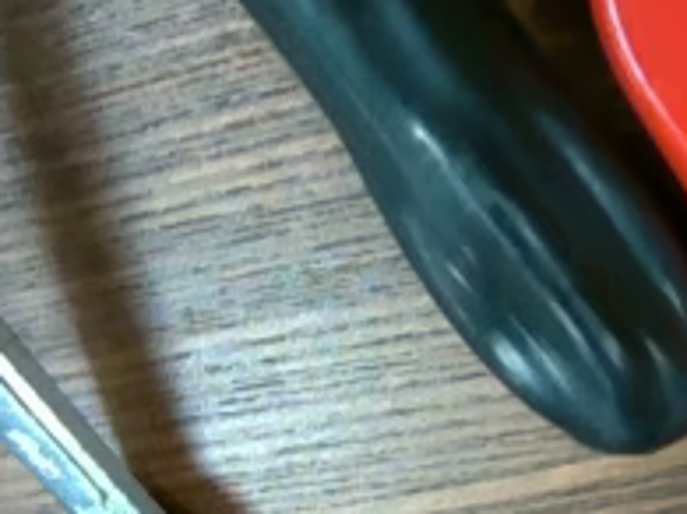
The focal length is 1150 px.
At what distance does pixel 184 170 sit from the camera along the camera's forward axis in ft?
0.416

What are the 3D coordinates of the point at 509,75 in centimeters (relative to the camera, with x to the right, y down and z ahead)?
(1.4, -1.5, 9.5)

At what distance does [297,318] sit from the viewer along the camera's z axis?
0.439 ft

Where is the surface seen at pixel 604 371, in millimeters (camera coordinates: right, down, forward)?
(24, 10, 101)

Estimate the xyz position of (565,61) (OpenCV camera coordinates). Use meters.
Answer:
(0.021, -0.019, 0.107)

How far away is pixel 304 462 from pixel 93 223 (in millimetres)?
39

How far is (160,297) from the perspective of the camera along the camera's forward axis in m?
0.137

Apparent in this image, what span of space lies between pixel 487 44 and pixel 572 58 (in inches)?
0.61

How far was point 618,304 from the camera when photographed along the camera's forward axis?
0.099m

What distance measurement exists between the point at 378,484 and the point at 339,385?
0.016m

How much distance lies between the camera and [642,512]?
136mm

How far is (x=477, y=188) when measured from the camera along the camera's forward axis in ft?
0.317

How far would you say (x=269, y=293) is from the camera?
0.133 metres

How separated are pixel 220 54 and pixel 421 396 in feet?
0.148

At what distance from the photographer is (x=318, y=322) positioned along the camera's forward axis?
13.3 centimetres

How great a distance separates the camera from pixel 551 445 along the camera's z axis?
134 millimetres
